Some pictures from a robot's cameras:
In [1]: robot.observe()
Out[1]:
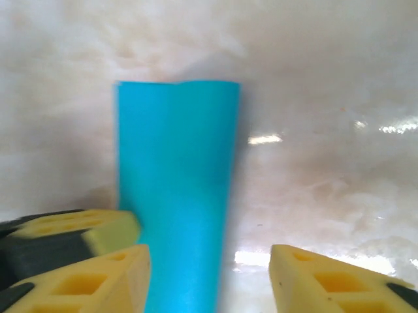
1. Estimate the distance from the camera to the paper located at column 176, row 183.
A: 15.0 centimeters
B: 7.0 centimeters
A
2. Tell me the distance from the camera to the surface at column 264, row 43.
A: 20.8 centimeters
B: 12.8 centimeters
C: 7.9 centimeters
B
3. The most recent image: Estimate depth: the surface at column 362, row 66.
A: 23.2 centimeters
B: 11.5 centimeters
B
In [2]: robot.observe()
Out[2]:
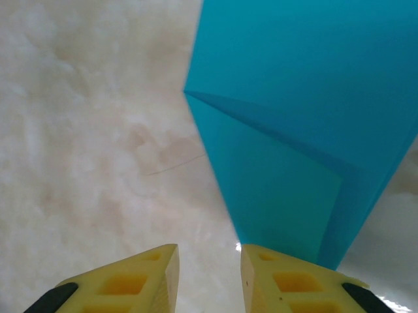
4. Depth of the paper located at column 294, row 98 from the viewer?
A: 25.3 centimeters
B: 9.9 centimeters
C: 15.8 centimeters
B
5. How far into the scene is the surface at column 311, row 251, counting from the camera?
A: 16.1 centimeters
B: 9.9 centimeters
B
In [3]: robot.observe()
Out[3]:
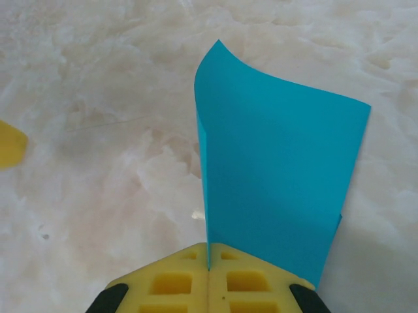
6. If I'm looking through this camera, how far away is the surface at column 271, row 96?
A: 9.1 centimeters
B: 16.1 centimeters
B
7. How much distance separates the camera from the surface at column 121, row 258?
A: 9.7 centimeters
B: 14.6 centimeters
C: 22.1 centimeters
B
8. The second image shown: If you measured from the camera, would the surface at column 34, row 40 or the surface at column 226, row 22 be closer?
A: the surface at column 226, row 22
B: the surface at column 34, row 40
A
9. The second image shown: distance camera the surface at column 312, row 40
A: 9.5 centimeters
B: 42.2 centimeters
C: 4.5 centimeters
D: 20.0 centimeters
A
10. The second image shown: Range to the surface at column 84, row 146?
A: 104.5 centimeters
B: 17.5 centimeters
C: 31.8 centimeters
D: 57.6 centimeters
B
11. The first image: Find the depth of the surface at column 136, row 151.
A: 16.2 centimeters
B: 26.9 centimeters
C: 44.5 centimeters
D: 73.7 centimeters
A
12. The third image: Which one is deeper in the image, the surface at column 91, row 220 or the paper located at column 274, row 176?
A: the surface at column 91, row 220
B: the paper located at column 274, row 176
A
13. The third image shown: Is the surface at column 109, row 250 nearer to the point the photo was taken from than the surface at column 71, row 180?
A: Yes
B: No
A
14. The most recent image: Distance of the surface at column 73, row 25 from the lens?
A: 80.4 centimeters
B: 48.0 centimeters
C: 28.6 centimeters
C
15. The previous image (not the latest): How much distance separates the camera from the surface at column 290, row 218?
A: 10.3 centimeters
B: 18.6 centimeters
A
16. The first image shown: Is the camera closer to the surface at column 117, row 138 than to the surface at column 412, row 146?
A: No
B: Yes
A
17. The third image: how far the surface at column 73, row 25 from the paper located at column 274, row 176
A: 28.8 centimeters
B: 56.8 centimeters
A
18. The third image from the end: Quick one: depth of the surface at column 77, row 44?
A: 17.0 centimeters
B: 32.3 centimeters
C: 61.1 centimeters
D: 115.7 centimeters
A
